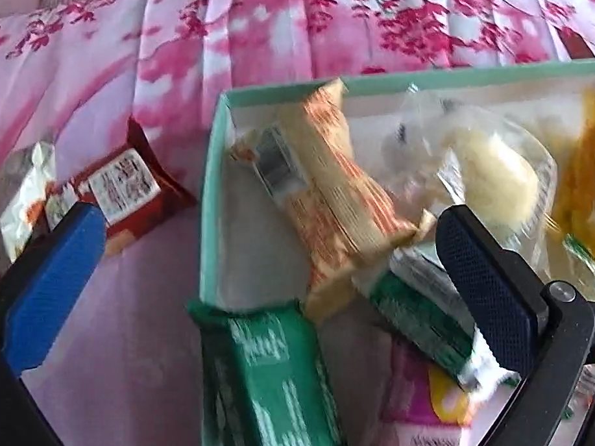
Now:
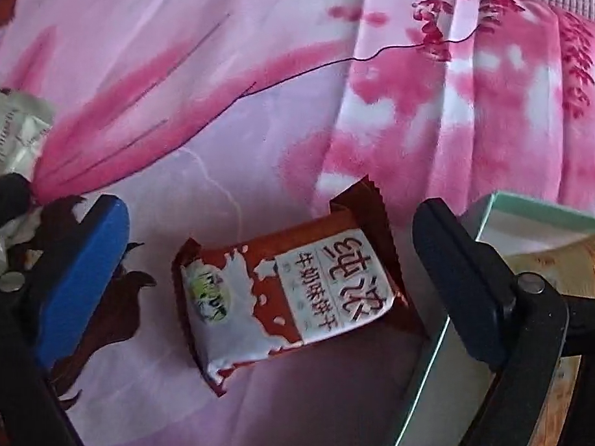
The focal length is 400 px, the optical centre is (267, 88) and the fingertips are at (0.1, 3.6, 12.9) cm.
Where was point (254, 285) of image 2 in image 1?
[79, 198]
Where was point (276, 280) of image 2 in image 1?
[90, 192]
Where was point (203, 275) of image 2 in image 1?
[53, 201]
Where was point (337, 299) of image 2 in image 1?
[124, 191]
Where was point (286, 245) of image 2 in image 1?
[92, 171]
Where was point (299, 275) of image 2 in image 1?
[102, 185]
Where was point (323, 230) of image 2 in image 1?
[111, 156]
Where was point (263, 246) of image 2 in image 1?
[81, 176]
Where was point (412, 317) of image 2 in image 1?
[193, 197]
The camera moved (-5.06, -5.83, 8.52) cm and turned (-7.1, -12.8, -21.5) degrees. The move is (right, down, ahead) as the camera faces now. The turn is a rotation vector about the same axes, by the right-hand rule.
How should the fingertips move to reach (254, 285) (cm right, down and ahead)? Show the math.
Same point in image 1: (79, 198)
Lens distortion: noticeable, but triangulation still works here
With the camera's turn undone = (79, 198) rotated by (7.1, 12.8, 21.5) degrees = (164, 88)
Disparity in y = 88 − 285 = -197 px
Pixels from centre = 88 − 88 = 0 px
Depth = (focal length × move down − pixels from centre × move ahead) ÷ disparity = (400 × (-5.83) − 0 × 8.52) ÷ (-197) = (-2332 − 0) ÷ (-197) = -2332 ÷ (-197) = 11.8 cm
Right of the camera ≈ -0.4 cm
Down from the camera ≈ 6.3 cm
From the fingertips = (right, down, depth) − fingertips = (-0.4, 6.3, 11.8) − (0.1, 3.6, 12.9) = (-0.5, 2.7, -1.1) cm
Would closing now pinch that exact spot? no
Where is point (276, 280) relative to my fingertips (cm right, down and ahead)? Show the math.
Same point in image 1: (90, 192)
Lens distortion: noticeable, but triangulation still works here
With the camera's turn undone = (90, 192) rotated by (7.1, 12.8, 21.5) degrees = (175, 86)
Disparity in y = 86 − 280 = -194 px
Pixels from centre = 86 − 88 = -2 px
Depth = (focal length × move down − pixels from centre × move ahead) ÷ disparity = (400 × (-5.83) − (-2) × 8.52) ÷ (-194) = (-2332 − (-17.04)) ÷ (-194) = -2314.96 ÷ (-194) = 11.9 cm
Right of the camera ≈ 0.3 cm
Down from the camera ≈ 6.2 cm
From the fingertips = (right, down, depth) − fingertips = (0.3, 6.2, 11.9) − (0.1, 3.6, 12.9) = (0.2, 2.6, -1.0) cm
Would closing now pinch that exact spot? no
